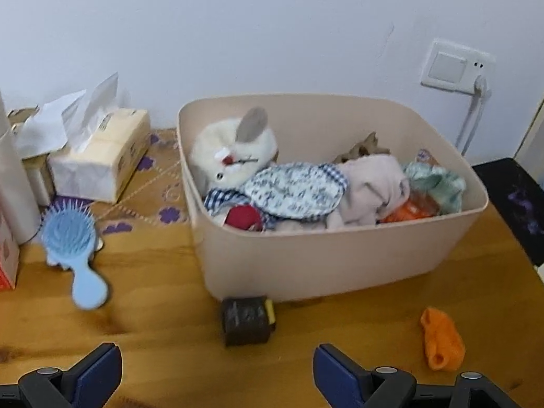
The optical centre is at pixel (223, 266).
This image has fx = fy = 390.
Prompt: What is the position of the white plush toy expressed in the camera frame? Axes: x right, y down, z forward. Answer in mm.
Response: [13, -119, 397]

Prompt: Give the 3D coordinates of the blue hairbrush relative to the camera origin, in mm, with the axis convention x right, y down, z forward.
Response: [-147, -19, 375]

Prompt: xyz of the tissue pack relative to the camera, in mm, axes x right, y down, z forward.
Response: [-131, -115, 401]

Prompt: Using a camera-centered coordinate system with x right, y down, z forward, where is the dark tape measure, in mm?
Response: [22, 50, 327]

